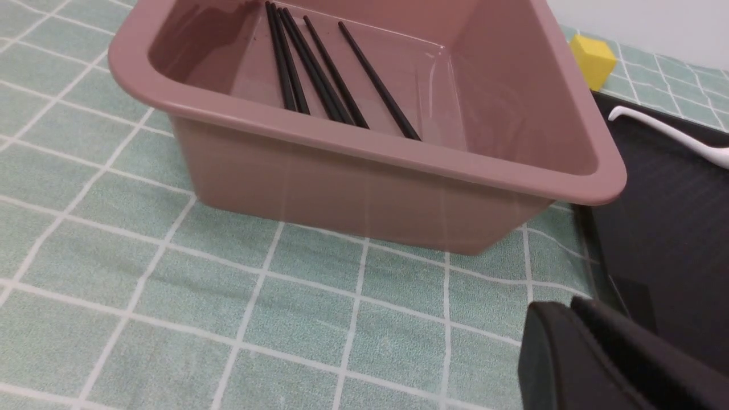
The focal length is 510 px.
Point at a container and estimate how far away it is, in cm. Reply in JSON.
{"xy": [471, 60], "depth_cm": 39.8}
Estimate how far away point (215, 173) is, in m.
0.233
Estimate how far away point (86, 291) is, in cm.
21.8
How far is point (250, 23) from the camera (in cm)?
38.6
